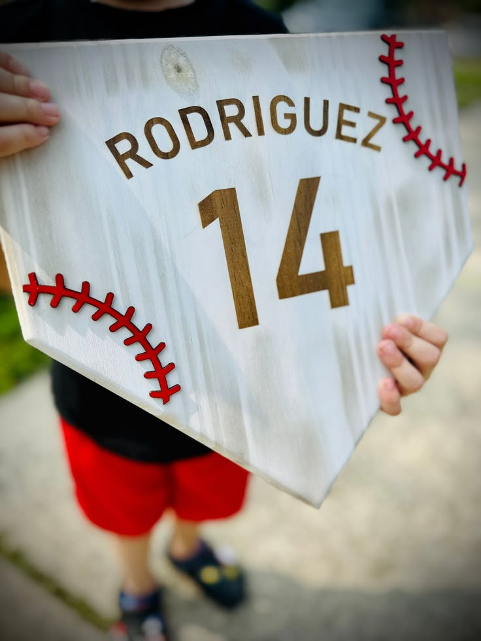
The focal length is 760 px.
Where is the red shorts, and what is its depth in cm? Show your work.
Pixel: (149, 487)
Edges: (72, 476), (244, 497)
Size in pixels = √((244 - 72)² + (497 - 476)²) = 173 px
True size ≈ 22.9 cm
Distance from the camera = focal length · true size / size in pixels = 760 · 22.9 / 173 = 100.6 cm
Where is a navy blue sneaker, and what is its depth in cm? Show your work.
Pixel: (214, 575)
Edges: (168, 553), (245, 597)
Size in pixels = √((245 - 168)² + (597 - 553)²) = 89 px
True size ≈ 13.8 cm
Distance from the camera = focal length · true size / size in pixels = 760 · 13.8 / 89 = 117.8 cm
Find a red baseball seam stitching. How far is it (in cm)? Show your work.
Pixel: (115, 325)
Edges: (33, 272), (179, 385)
Size in pixels = √((179 - 33)² + (385 - 272)²) = 185 px
True size ≈ 17.7 cm
Distance from the camera = focal length · true size / size in pixels = 760 · 17.7 / 185 = 72.7 cm
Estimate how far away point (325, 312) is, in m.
0.80
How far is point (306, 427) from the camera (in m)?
0.79
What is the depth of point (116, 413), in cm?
90.2
